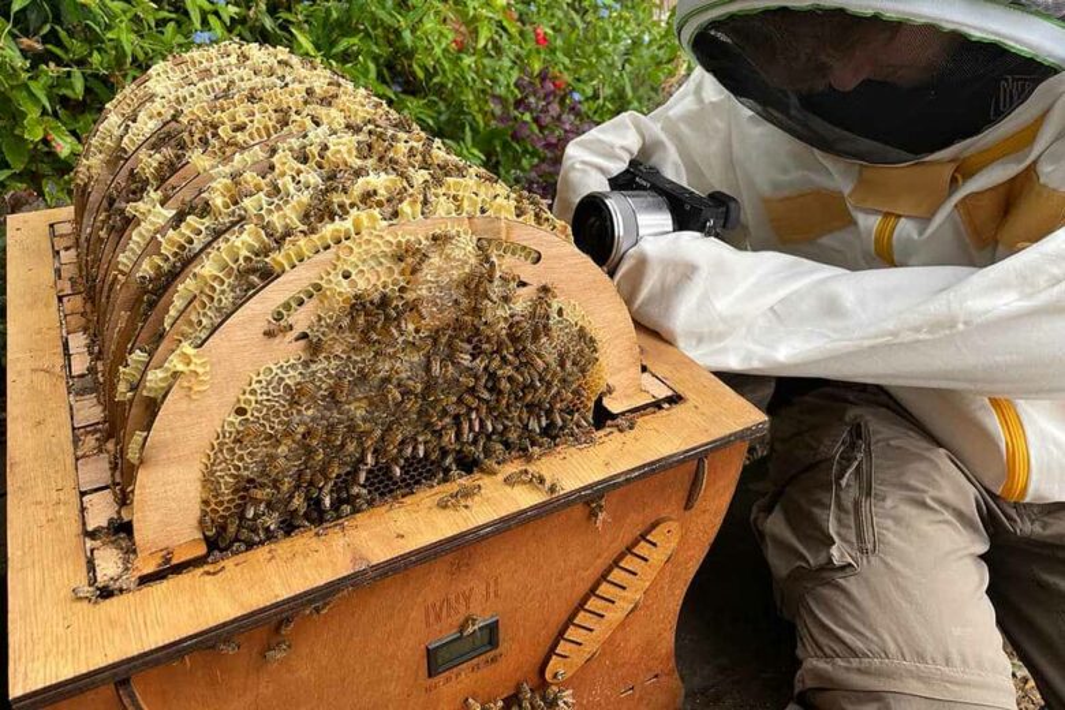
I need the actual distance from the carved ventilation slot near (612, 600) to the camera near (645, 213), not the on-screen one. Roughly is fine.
11 inches.
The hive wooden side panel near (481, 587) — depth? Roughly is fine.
26 inches.
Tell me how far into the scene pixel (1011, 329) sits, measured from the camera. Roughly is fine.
27 inches.
